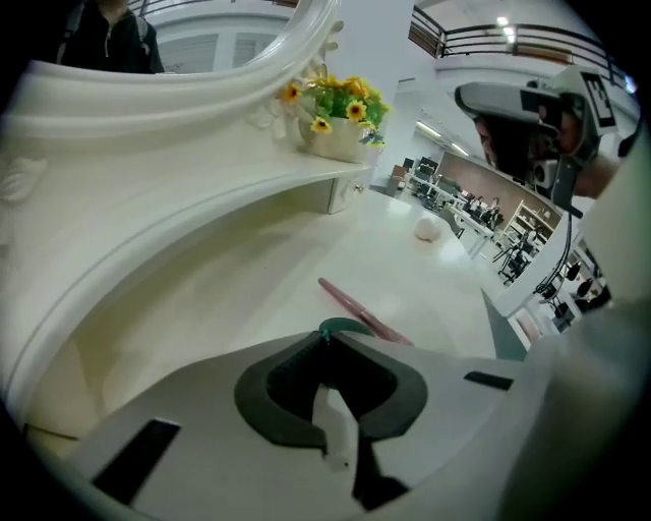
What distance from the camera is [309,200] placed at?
0.278 m

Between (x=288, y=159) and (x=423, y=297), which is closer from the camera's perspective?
(x=423, y=297)

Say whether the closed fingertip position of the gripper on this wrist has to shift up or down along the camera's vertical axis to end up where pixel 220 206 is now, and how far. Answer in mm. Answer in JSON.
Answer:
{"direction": "up", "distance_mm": 83}

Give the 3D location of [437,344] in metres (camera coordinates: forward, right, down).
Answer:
(0.121, 0.113, 0.086)

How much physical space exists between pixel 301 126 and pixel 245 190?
243 mm

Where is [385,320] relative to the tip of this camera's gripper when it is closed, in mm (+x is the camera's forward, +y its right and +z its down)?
(28, 51, 7)

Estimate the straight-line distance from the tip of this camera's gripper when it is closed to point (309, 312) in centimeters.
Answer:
3.1

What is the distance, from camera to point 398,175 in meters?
3.625

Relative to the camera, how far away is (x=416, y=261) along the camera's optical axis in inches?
8.65

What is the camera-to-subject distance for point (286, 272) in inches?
6.41

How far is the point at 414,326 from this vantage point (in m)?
0.135

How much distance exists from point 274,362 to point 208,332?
79mm

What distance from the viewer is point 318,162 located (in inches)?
8.50

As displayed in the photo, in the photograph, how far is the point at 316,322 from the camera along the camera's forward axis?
12.7 cm

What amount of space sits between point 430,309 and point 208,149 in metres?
0.320

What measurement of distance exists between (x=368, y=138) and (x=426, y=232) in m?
0.199

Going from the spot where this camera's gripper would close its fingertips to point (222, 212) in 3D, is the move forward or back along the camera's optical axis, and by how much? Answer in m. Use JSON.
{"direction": "back", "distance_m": 0.032}

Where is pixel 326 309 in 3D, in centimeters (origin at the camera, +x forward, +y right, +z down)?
(13.7, 0.2, 4.8)

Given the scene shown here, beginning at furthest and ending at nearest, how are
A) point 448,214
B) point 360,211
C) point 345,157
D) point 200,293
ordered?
point 448,214 → point 360,211 → point 345,157 → point 200,293

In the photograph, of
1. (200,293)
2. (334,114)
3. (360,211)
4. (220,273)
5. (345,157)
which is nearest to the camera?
(200,293)

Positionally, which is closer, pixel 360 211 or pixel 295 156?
pixel 295 156

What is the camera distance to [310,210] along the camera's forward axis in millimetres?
285

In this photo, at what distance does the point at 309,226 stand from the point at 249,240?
3.69 inches

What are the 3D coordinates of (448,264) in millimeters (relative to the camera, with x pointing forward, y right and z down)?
(230, 221, 11)

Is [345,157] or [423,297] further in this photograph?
[345,157]

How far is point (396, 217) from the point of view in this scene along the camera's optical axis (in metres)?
0.339

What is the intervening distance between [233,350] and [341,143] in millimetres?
317
